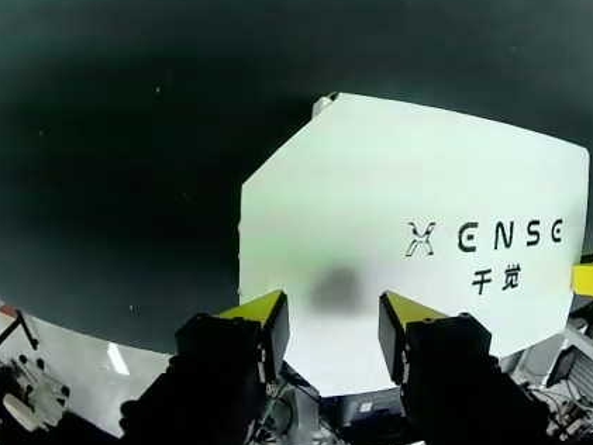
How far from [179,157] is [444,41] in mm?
174

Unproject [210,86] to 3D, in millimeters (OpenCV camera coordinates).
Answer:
(-49, -72, 145)

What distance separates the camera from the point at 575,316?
1002 mm

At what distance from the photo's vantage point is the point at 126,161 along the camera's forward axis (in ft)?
0.50

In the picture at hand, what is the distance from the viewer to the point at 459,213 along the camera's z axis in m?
0.13

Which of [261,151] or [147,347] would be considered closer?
[261,151]

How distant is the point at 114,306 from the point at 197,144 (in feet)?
0.44

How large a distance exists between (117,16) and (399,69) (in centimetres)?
17.9

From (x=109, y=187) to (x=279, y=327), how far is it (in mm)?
133

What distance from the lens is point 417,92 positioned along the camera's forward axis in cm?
15.2

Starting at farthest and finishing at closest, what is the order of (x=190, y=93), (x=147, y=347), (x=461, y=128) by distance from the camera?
(x=147, y=347) > (x=190, y=93) > (x=461, y=128)

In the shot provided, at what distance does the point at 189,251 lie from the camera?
172 mm

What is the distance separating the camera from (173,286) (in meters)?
0.18

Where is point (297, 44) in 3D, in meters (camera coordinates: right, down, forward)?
(-0.002, -0.096, 0.141)

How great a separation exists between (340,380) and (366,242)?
0.08m

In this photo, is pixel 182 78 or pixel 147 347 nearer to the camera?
pixel 182 78

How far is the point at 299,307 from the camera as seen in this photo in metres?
0.14

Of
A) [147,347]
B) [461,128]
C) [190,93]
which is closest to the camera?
[461,128]

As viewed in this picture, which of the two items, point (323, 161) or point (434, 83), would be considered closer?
point (323, 161)

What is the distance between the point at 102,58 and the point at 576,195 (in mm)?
322

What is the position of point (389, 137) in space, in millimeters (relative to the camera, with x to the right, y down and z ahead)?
(41, -38, 124)

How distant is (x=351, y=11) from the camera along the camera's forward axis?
0.445ft

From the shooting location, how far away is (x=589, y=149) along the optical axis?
0.564 ft
